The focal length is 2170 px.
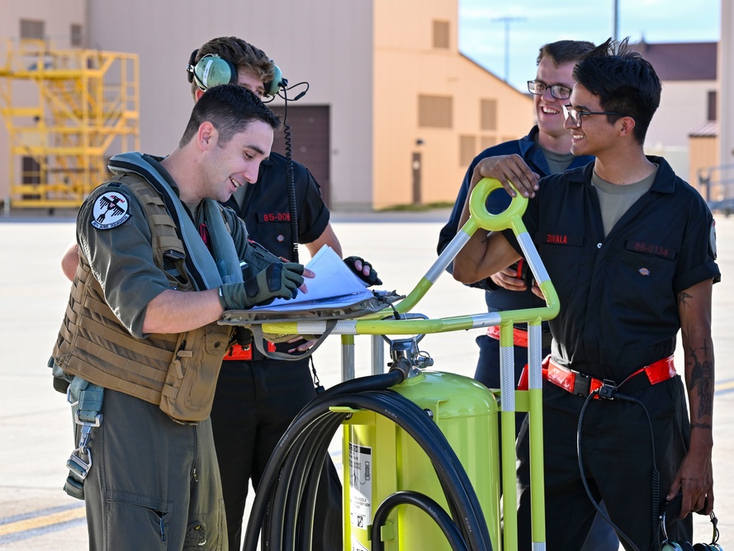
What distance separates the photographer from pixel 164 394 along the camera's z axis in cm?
567

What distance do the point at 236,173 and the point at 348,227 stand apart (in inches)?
1953

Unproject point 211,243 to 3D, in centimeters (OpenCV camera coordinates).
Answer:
(-44, -9, 615)

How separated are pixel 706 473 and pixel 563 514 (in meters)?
0.53

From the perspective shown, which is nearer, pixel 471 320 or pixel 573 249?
pixel 471 320

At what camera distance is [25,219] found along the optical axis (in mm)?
70708

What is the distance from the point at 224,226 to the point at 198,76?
1079 millimetres

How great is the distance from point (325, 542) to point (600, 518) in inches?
45.0

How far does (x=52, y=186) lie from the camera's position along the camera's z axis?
78555mm

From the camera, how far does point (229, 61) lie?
24.0 feet

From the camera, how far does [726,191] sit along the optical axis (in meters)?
78.2

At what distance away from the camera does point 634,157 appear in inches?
259

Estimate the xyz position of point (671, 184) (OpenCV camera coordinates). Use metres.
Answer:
(0.91, -0.27, 6.50)

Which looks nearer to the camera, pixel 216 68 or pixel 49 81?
pixel 216 68

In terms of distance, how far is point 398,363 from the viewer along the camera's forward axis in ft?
19.3

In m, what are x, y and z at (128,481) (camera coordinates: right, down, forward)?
(-0.63, 0.54, 5.71)

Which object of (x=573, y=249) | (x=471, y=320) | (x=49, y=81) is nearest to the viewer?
(x=471, y=320)

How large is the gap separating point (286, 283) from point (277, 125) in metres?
0.96

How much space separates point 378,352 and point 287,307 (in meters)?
1.03

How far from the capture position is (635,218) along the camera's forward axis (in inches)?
255

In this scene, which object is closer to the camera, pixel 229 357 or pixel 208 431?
pixel 208 431

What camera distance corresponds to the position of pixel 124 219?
215 inches

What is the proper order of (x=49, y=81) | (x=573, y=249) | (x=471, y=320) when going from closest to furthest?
(x=471, y=320)
(x=573, y=249)
(x=49, y=81)
